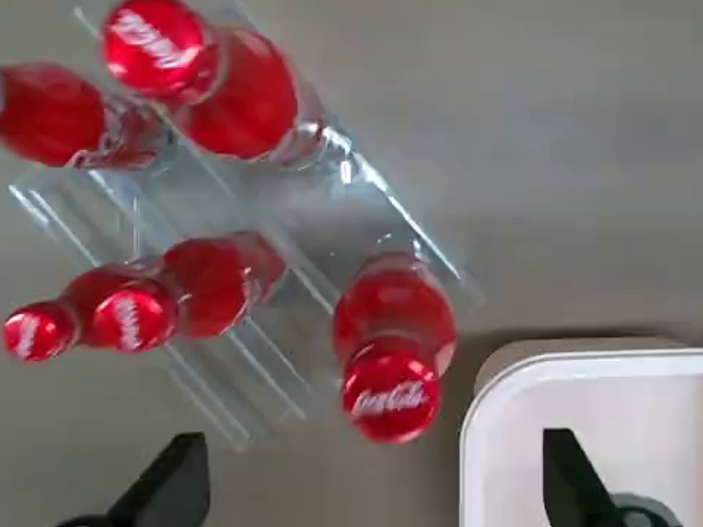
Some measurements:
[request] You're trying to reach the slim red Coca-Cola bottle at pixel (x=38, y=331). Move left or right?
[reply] left
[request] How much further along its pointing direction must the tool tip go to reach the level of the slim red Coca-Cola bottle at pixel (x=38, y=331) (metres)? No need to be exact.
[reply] approximately 0.12 m
